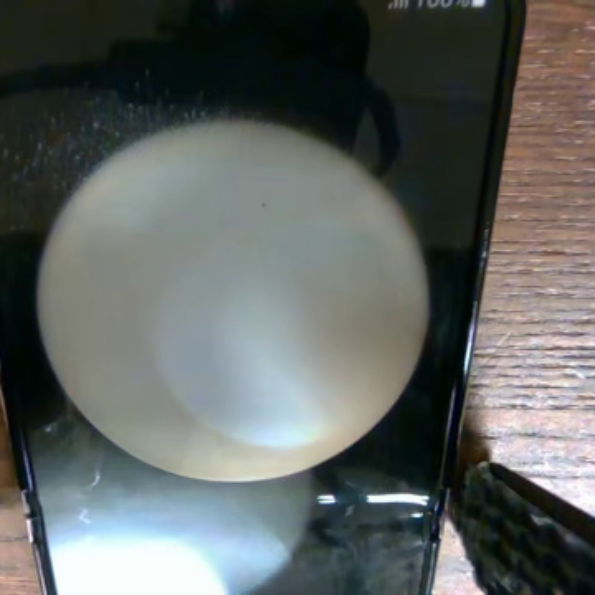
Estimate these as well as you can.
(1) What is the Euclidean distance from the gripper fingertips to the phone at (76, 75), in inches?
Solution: About 2.8 inches from the phone at (76, 75).
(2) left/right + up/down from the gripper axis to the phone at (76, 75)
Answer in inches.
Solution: The gripper should go 0.8 inches left and 2.7 inches up.
